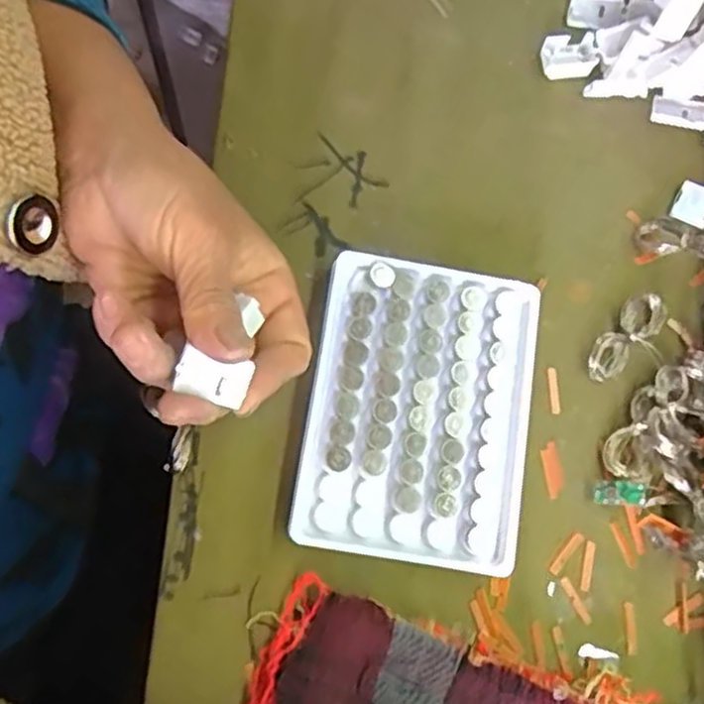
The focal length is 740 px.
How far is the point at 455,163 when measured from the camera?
1.231 feet

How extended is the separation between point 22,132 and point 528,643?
0.946ft

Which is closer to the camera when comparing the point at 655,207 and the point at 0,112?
the point at 0,112

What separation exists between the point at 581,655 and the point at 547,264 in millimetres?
180

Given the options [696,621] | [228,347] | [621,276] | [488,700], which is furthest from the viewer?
[621,276]

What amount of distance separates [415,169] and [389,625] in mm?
214

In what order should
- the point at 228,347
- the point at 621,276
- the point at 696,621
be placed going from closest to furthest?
the point at 228,347, the point at 696,621, the point at 621,276

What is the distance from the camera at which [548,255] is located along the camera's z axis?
367mm

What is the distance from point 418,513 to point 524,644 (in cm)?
7.2

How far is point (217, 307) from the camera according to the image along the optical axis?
0.893 feet

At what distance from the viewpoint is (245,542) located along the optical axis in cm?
31.8

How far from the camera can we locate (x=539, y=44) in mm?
383

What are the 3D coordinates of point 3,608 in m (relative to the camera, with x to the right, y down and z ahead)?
(-0.179, 0.132, 0.380)

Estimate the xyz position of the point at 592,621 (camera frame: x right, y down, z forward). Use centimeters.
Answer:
(10.4, 11.6, 31.9)

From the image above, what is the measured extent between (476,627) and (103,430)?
224mm

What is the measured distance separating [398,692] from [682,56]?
12.44 inches

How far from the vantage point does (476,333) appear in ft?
1.090

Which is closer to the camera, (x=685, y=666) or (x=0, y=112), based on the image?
(x=0, y=112)

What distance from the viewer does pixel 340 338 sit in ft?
1.085

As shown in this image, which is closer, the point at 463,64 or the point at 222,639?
the point at 222,639

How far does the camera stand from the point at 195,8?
3.588 feet

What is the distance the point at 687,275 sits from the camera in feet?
1.182

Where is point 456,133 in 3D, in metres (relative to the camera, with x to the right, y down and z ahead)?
(0.053, -0.111, 0.376)
